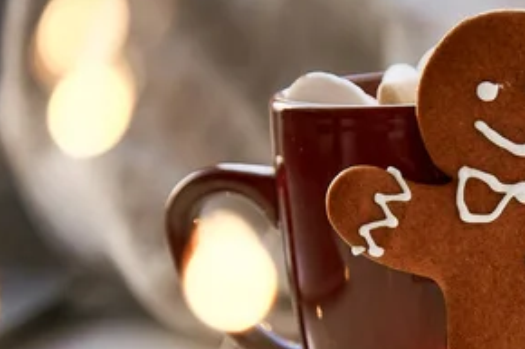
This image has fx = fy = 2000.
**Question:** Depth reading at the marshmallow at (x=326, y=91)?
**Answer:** Its depth is about 524 millimetres.

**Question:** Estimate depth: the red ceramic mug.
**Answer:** I'd say 520 millimetres.

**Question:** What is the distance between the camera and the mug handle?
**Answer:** 565 millimetres, roughly.

